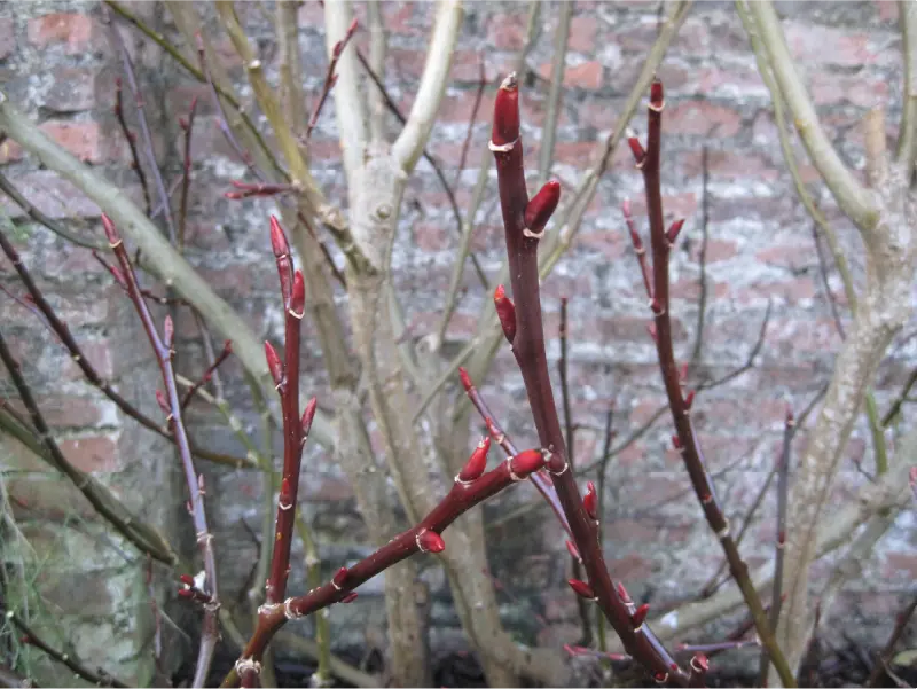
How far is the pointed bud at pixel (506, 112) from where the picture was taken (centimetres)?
23.0 centimetres
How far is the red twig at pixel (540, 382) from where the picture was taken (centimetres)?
27.4 centimetres
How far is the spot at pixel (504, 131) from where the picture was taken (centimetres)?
23.3 centimetres
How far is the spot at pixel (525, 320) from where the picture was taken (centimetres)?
26.3 centimetres
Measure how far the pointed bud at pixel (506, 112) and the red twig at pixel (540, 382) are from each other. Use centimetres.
7.9 centimetres
